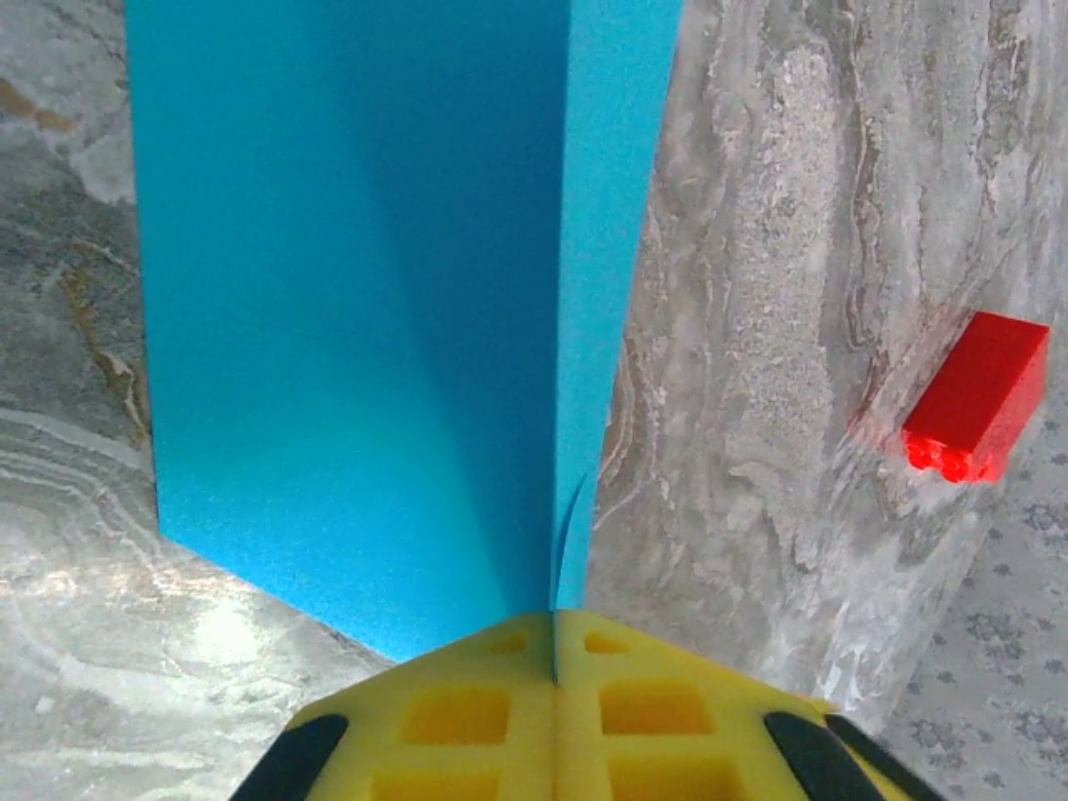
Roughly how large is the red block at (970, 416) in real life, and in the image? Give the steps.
Physical span ≈ 8.4 cm
Endpoints: (941, 474), (1019, 321)
Apparent span = √((1019 - 941)² + (474 - 321)²) = 172 px
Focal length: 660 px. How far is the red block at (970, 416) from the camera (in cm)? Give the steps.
Depth = focal length · physical span / apparent span = 660 · 8.4 / 172 = 32.2 cm
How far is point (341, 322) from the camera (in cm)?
9.4
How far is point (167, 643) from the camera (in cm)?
11.1
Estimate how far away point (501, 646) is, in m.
0.08
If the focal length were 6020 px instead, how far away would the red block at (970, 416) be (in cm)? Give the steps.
Depth = focal length · physical span / apparent span = 6020 · 8.4 / 172 = 294.0 cm
